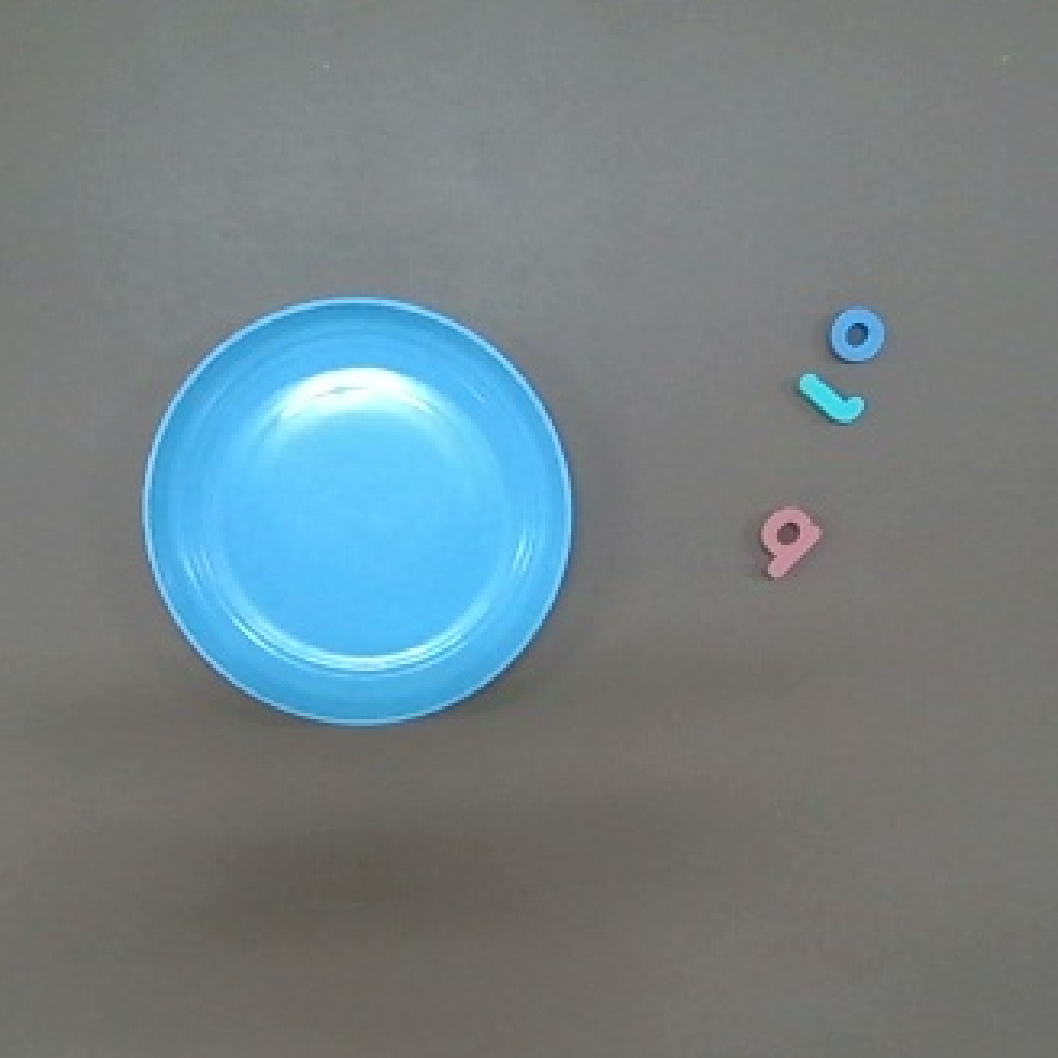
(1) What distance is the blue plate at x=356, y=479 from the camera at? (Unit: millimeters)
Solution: 595 millimeters
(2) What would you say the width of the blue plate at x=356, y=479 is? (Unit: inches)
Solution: 8 inches
